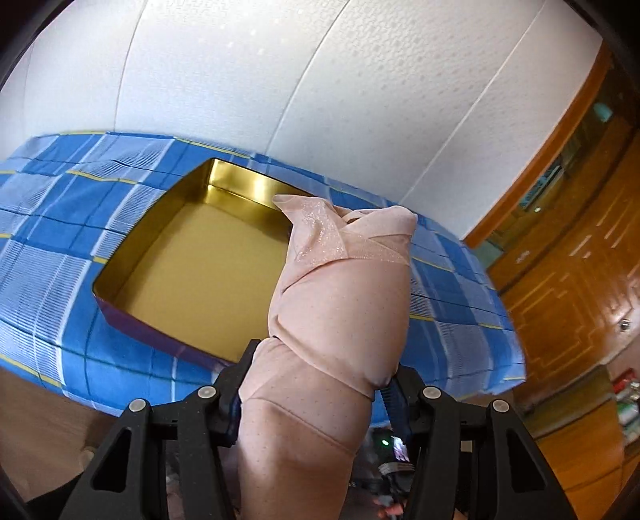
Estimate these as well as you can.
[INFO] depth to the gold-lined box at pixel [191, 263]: 0.257 metres
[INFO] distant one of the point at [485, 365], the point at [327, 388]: the point at [485, 365]
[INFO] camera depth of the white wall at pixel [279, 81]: 0.364 metres
